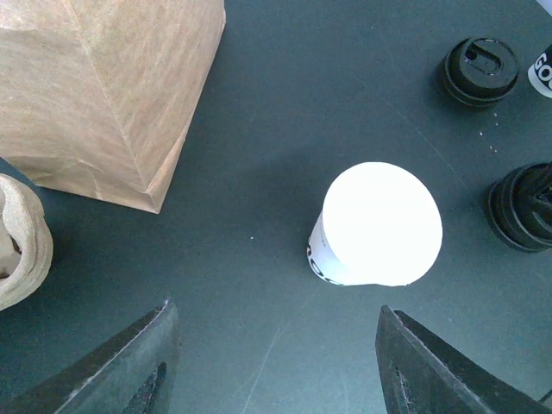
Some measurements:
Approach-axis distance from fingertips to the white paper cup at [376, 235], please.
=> 12.7 centimeters forward.
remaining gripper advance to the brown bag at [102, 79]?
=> Close to 9.0 centimeters.
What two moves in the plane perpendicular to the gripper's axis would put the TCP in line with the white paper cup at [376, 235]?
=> Move 6.5 centimeters to the right and 4.3 centimeters down.
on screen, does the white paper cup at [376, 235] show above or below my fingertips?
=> In the image, the white paper cup at [376, 235] is above the fingertips.
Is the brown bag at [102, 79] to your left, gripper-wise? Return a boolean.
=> true
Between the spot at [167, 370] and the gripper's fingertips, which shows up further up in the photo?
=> The gripper's fingertips are further up in the photo.
